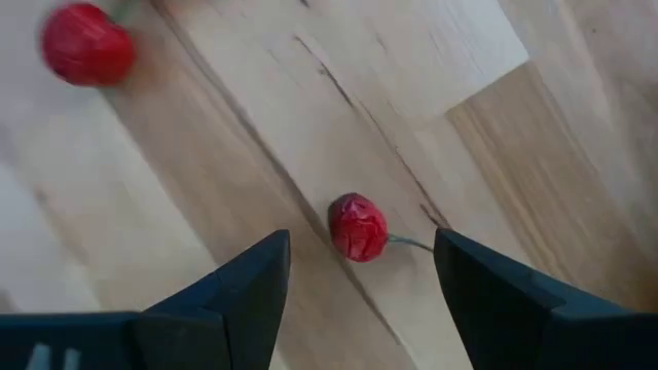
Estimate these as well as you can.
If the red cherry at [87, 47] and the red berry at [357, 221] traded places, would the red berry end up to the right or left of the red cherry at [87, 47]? Left
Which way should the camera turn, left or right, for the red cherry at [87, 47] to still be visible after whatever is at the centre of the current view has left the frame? Left
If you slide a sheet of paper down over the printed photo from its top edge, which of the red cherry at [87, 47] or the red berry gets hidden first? The red cherry
